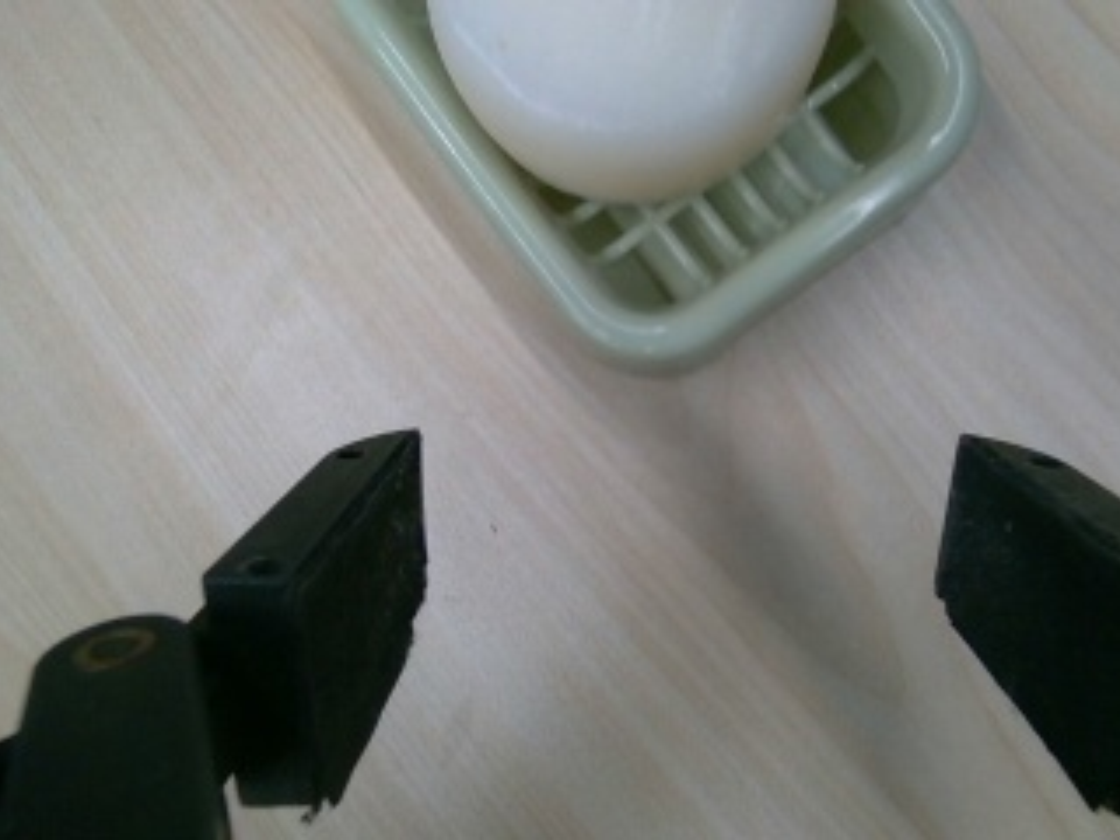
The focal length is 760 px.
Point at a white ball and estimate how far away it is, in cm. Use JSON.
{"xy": [631, 96], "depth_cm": 11.4}
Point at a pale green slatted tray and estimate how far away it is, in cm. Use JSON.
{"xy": [663, 274], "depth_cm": 15.7}
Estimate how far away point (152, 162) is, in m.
0.173
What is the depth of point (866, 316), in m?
0.160
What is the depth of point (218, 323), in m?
0.172
